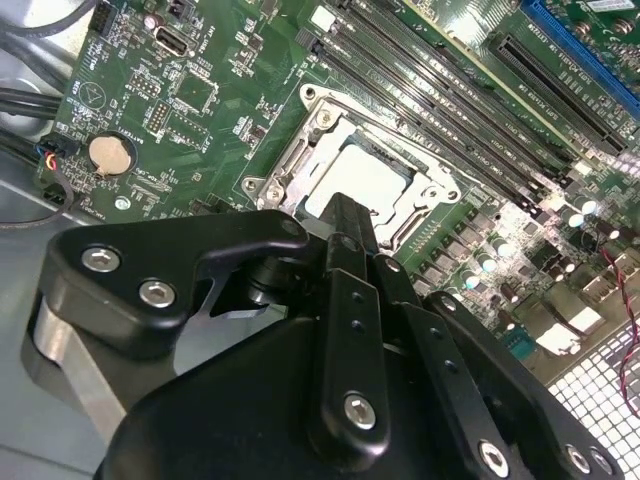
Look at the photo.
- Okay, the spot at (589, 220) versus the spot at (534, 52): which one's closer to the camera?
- the spot at (534, 52)
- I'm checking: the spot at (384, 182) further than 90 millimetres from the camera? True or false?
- true
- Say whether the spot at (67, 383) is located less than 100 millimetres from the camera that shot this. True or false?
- true
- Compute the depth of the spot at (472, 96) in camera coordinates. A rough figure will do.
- 192 millimetres
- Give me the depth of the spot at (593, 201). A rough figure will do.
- 216 millimetres
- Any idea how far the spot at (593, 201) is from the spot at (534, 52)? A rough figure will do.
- 89 millimetres
